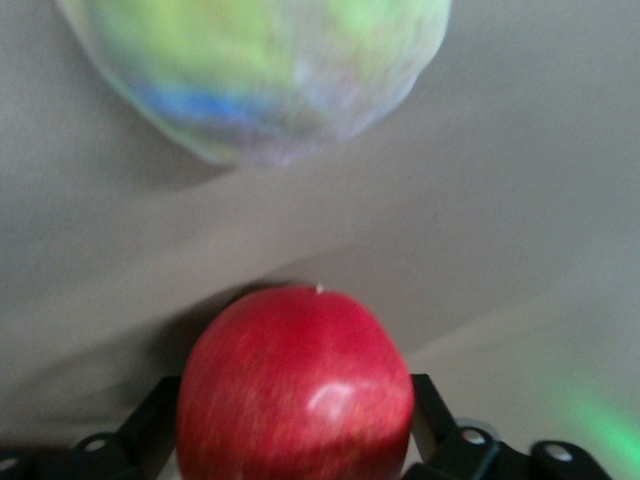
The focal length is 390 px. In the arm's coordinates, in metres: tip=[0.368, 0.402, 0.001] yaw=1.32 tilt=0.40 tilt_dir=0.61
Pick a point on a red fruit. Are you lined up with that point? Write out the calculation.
Red fruit: at (296, 390)
Spot straight below the gripper: (296, 382)
Gap right in the picture: about -0.012 m
Gap up in the picture: about 0.041 m, after correcting for the viewing angle (in raw pixels, the point is below the landing spot)
Picture right, in the arm's axes = (cos(yaw), sin(yaw)) = (cos(1.32), sin(1.32)) = (0.248, 0.969)
Picture up, in the arm's axes = (-sin(yaw), cos(yaw)) = (-0.969, 0.248)
Move = gap right * picture right + gap up * picture up = -0.012 * (0.248, 0.969) + 0.041 * (-0.969, 0.248) = (-0.043, -0.001) m
Target = tip + move = (0.368, 0.402) + (-0.043, -0.001) = (0.325, 0.401) m
Length of the move = sqrt((-0.043)^2 + (-0.001)^2) = 0.043 m
Lined up (within 0.02 m)? 0.043 >= 0.02, so no
